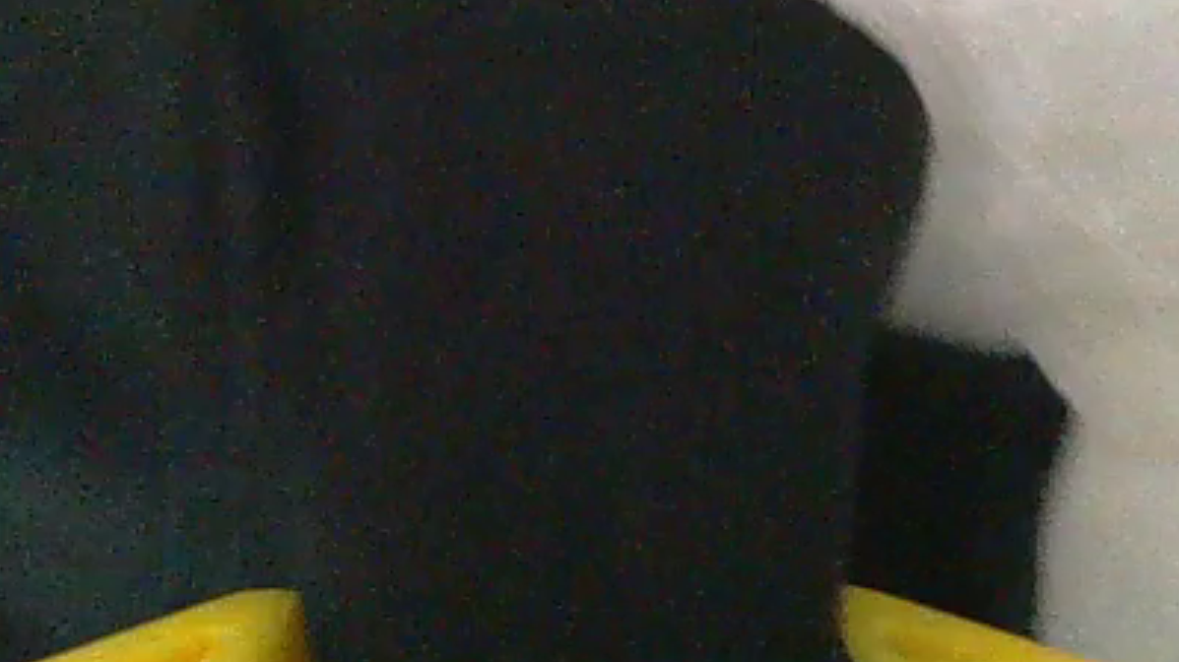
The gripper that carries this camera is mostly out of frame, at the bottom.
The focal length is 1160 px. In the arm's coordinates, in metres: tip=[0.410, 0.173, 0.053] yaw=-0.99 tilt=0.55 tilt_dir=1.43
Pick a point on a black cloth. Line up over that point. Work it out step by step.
Black cloth: at (418, 270)
Going straight down, the gripper lands at: (545, 651)
Error right in the picture ≈ -0.013 m
Error up in the picture ≈ 0.030 m
Picture right, in the arm's axes = (cos(yaw), sin(yaw)) = (cos(-0.99), sin(-0.99)) = (0.549, -0.836)
Picture up, in the arm's axes = (-sin(yaw), cos(yaw)) = (0.836, 0.549)
Move = error right × picture right + error up × picture up = -0.013 × (0.549, -0.836) + 0.030 × (0.836, 0.549) = (0.018, 0.027) m
Goal = tip + move = (0.410, 0.173) + (0.018, 0.027) = (0.428, 0.200) m
Length of the move = √(0.018² + 0.027²) = 0.032 m
Lined up before the move (within 0.02 m)? 0.032 ≥ 0.02, so no
